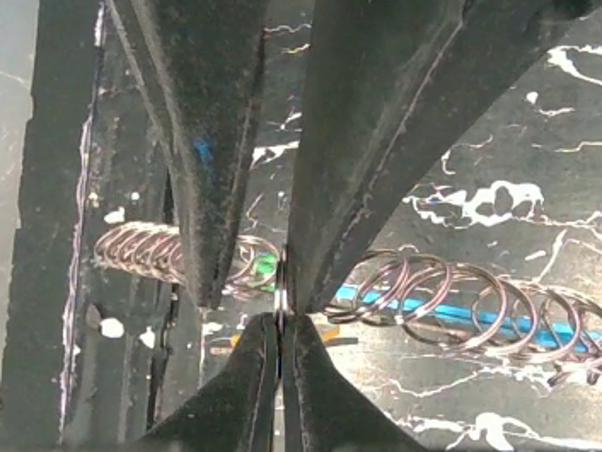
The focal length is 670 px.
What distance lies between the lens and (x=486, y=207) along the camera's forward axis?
1.267 ft

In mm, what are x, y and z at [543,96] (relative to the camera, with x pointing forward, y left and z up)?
(385, -138, 74)

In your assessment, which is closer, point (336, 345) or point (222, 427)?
point (222, 427)

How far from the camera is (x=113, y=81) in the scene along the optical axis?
47.6 centimetres

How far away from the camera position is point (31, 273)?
0.47 meters

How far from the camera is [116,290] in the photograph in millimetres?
455

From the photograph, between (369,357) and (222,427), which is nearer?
(222,427)

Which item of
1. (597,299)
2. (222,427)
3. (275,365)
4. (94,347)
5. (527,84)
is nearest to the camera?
(222,427)

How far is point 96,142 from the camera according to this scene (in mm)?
472

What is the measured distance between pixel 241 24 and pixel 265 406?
0.166ft

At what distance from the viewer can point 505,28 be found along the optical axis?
0.281ft

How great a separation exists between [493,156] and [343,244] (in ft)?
0.95

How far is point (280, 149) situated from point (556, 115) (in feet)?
0.54

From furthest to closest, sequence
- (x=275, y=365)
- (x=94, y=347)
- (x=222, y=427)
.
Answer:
(x=94, y=347)
(x=275, y=365)
(x=222, y=427)

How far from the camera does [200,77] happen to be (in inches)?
3.38

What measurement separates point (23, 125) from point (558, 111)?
37.0 cm

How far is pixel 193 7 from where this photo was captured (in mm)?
76

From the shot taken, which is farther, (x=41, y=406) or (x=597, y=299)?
(x=41, y=406)

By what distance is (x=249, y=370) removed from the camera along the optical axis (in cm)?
10.6

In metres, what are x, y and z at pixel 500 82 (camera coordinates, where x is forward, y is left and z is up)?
(0.096, -0.028, 0.020)

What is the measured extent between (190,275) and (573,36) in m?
0.34

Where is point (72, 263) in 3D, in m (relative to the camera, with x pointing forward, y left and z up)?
(0.463, 0.160, -0.026)

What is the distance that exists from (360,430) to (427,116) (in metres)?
0.05
